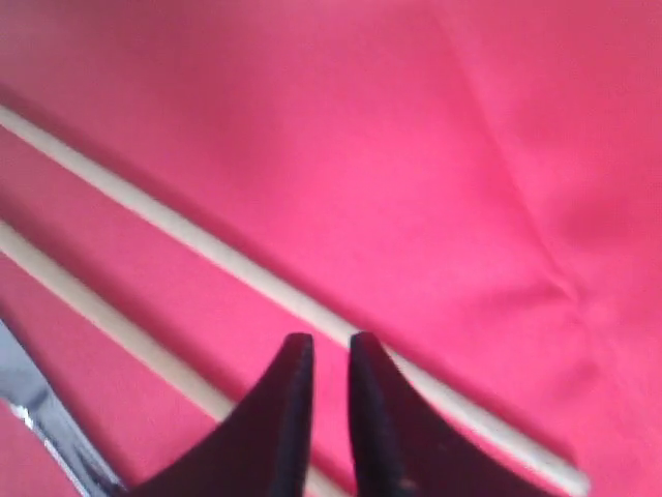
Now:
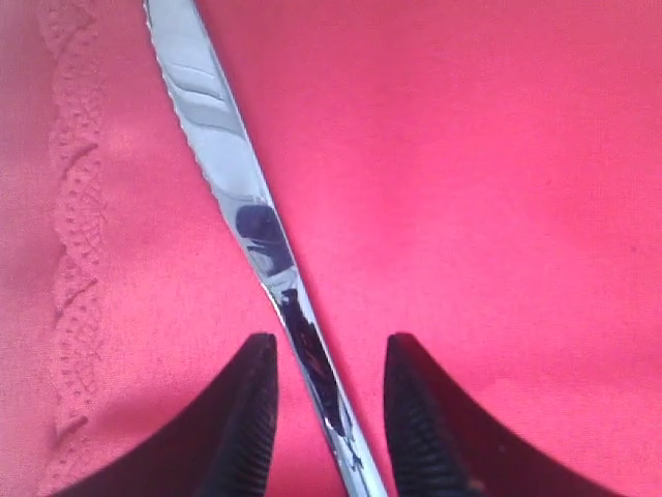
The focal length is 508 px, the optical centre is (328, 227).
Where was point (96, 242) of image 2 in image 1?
out of view
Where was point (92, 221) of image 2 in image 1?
out of view
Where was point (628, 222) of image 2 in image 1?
[355, 230]
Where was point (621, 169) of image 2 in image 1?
[334, 188]
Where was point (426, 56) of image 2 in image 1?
[133, 143]
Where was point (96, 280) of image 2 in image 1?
out of view
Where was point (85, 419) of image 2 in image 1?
out of view
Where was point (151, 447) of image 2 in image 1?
on the gripper
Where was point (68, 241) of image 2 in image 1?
out of view
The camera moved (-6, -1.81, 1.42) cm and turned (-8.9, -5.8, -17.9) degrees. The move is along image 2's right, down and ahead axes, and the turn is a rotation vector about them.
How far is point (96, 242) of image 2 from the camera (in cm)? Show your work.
In image 1: out of view, so can't triangulate
Depth ≈ 14.4 cm
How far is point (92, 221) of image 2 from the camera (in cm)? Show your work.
In image 1: out of view, so can't triangulate
Depth ≈ 14.4 cm
